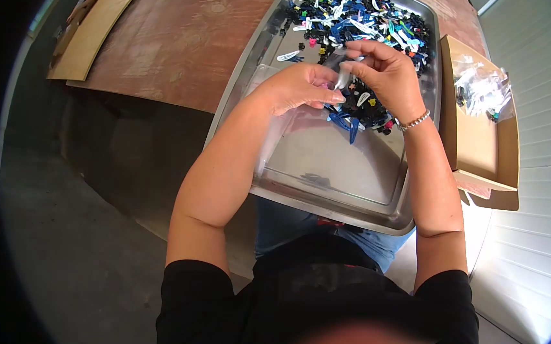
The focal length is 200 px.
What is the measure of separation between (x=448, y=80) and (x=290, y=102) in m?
0.33

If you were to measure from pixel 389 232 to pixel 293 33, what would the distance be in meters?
0.44

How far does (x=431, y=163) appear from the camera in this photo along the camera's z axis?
7.86 inches

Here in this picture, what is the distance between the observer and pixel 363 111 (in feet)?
1.04

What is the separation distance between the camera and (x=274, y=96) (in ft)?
0.82

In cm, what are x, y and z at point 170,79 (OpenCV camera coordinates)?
(-25.8, -21.3, 38.9)

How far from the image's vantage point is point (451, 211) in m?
0.20

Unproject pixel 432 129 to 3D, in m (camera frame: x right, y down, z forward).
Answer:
(0.200, -0.054, 0.192)

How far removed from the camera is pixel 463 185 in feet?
0.96

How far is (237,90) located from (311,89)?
5.94 inches

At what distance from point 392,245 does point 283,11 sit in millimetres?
651

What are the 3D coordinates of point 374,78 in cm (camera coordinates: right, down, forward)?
(11.6, -11.4, 19.7)

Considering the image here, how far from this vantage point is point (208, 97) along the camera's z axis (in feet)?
1.22

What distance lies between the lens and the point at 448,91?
9.88 inches

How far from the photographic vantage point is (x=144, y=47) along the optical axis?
1.361ft

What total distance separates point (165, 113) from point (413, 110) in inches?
53.43

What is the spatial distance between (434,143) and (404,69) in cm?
10.2

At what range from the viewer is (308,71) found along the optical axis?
0.838 ft
